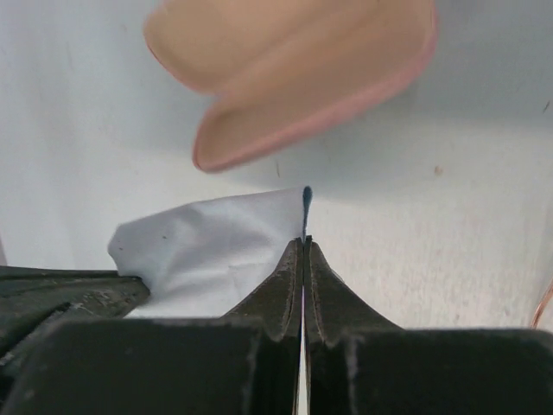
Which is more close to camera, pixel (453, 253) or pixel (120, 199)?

pixel (453, 253)

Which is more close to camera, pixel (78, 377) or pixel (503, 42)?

pixel (78, 377)

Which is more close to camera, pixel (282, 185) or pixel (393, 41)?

pixel (393, 41)

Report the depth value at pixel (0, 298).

169 mm

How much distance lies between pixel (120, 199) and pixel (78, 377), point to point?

360 mm

